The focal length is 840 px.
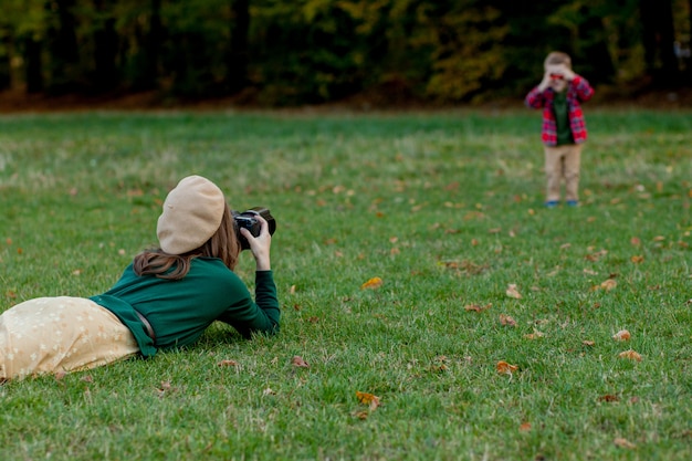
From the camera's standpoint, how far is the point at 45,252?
7746 millimetres

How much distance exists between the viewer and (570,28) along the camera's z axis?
2808 centimetres

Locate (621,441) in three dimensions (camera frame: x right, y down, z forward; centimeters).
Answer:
(105, 81, 322)

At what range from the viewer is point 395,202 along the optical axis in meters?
11.2

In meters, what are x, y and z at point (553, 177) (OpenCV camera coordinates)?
(2.56, -0.66, 10.43)

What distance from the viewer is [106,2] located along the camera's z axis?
3803cm

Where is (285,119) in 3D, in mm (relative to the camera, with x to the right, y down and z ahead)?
(-1766, -3240, 24734)

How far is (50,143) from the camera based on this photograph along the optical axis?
1842 cm

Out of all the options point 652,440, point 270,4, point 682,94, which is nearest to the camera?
point 652,440

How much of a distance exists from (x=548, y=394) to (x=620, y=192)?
828cm

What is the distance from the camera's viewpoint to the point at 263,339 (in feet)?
15.8

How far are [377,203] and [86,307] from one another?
7132 mm

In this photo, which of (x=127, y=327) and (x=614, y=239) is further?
(x=614, y=239)

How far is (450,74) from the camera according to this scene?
96.2 ft

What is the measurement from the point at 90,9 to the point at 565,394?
120 ft

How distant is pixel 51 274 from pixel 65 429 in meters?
3.51

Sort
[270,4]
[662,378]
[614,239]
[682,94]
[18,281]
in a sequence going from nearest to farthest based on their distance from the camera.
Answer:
[662,378] < [18,281] < [614,239] < [682,94] < [270,4]

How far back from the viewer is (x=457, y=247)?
7.73 meters

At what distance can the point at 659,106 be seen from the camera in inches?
909

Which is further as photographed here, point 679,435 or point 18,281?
point 18,281

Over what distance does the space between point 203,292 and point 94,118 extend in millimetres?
23719

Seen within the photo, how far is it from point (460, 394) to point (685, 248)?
435cm
